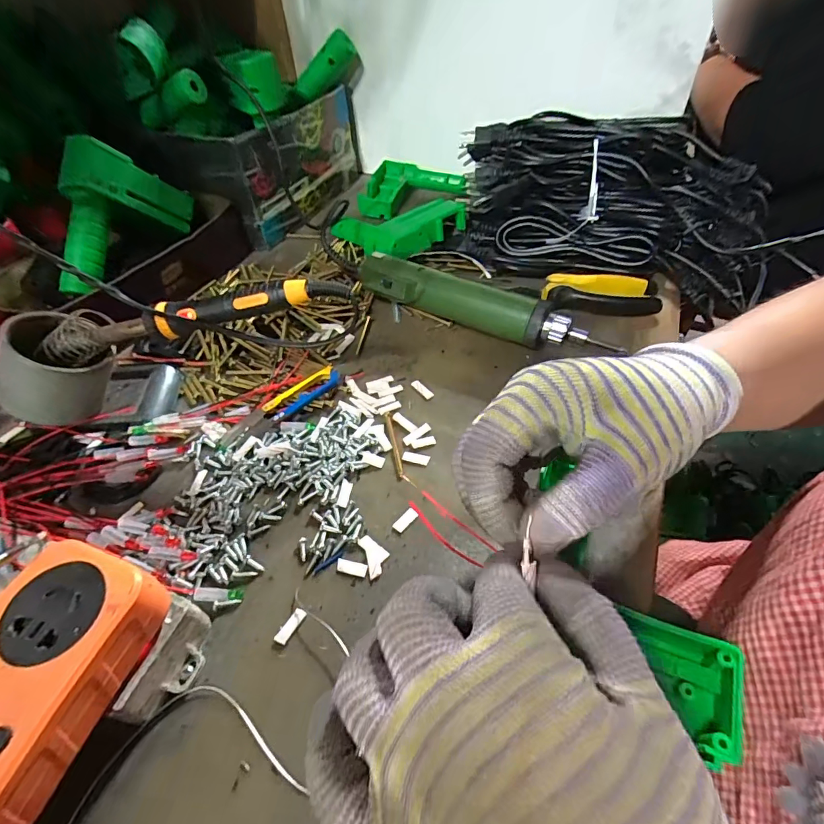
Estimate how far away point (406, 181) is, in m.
0.600
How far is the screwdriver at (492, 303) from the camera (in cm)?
40.4
